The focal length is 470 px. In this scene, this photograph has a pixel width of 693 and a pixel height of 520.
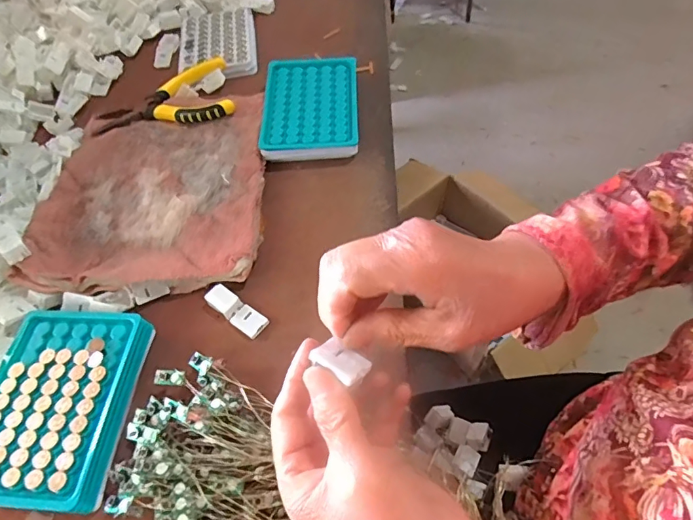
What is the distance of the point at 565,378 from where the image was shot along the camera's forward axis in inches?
20.58

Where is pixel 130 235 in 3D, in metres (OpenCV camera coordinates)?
(-0.194, -0.022, 0.422)

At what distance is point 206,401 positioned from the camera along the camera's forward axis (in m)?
0.307

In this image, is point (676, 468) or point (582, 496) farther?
point (582, 496)

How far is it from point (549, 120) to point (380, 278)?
4.755 ft

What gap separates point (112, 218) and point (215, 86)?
19.8 centimetres

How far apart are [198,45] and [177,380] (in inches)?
17.07

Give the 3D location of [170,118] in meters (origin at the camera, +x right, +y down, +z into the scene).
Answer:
(-0.188, -0.151, 0.502)

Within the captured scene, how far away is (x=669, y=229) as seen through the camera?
0.280m

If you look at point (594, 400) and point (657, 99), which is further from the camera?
point (657, 99)

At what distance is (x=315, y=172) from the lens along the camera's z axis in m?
0.462

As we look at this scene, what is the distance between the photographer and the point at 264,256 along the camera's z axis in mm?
412

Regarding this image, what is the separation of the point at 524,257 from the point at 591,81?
1.638 meters

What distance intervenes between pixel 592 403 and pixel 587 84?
149.4 centimetres

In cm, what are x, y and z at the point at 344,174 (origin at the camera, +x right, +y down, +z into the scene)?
(-0.2, -8.3, 45.7)

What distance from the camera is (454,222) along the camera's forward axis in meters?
1.298

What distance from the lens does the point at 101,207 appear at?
0.447 metres

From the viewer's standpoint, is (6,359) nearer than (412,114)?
Yes

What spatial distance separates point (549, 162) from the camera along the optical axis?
4.633 ft

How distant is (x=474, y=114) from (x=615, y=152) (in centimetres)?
42.4

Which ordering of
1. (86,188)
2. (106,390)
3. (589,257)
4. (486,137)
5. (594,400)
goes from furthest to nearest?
(486,137) → (86,188) → (594,400) → (106,390) → (589,257)

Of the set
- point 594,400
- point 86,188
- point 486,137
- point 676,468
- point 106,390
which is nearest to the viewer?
point 676,468

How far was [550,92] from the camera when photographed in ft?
4.977
